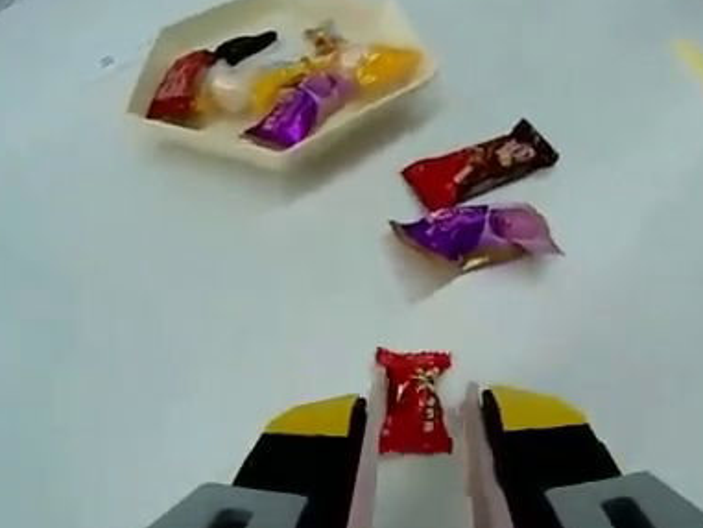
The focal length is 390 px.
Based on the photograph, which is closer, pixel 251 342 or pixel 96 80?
pixel 251 342

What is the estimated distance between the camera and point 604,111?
0.846ft

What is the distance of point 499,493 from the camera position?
6.3cm

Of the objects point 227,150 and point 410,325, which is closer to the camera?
point 410,325

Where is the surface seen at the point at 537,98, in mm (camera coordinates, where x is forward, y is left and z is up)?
(260, -143, 127)

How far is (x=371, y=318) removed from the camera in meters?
0.176

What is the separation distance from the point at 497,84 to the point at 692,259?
200 mm

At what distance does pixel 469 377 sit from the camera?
16.1cm

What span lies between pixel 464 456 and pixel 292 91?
0.699ft

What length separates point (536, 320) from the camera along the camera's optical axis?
0.173 metres

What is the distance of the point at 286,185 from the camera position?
21.2 cm

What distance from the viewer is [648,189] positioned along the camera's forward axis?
0.217 meters

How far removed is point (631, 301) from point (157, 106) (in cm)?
30.6

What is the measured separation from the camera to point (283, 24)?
29.0 centimetres

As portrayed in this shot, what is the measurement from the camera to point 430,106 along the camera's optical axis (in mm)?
249

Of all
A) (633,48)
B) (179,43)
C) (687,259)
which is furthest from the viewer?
(633,48)

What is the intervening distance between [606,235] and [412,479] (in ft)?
0.572

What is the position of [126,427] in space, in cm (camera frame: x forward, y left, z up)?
(14.6, 10.5, -7.6)

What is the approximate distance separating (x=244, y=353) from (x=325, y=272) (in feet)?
0.179

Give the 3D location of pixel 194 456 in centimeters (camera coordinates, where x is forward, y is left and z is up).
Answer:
(14.3, 6.9, -8.3)

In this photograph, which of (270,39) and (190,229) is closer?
(190,229)

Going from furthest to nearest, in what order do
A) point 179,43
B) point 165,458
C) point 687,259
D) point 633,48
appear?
1. point 633,48
2. point 179,43
3. point 687,259
4. point 165,458

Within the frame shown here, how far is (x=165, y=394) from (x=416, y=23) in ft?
1.157
